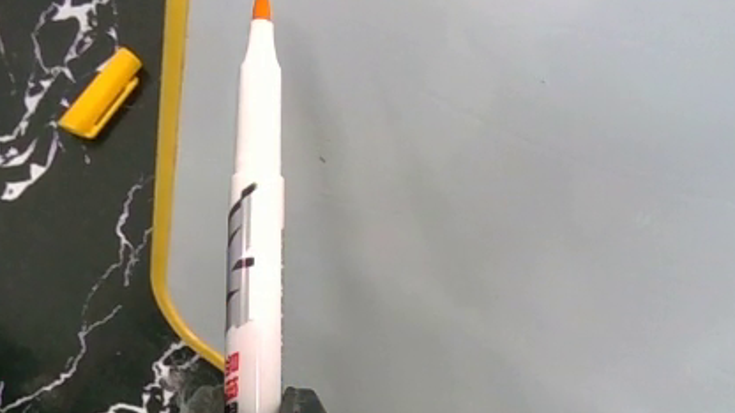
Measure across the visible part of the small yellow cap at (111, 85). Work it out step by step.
True size ≈ 4.0 cm
Endpoints: (74, 132), (135, 57)
Apparent size = √((135 - 74)² + (132 - 57)²) = 97 px
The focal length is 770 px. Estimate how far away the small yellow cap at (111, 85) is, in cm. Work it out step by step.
Depth = focal length · true size / apparent size = 770 · 4.0 / 97 = 31.8 cm
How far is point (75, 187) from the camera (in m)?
0.321
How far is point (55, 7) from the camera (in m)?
0.337
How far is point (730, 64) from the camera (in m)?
0.128
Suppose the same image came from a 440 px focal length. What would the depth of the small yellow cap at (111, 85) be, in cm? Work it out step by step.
Depth = focal length · true size / apparent size = 440 · 4.0 / 97 = 18.1 cm
